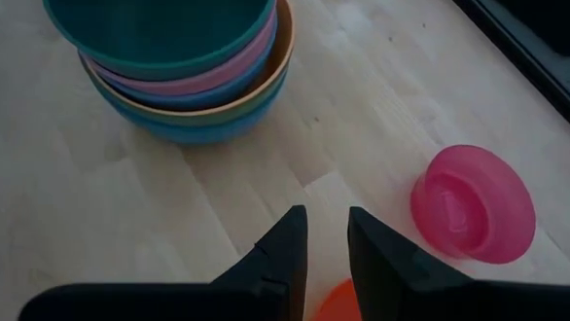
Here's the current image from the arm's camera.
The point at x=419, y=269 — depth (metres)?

Around 0.061 m

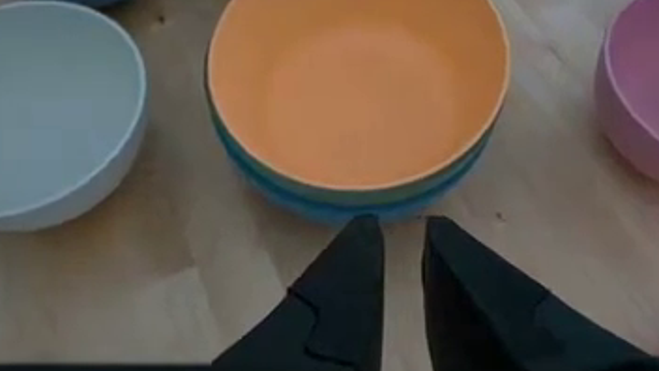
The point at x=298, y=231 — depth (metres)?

Around 0.391 m

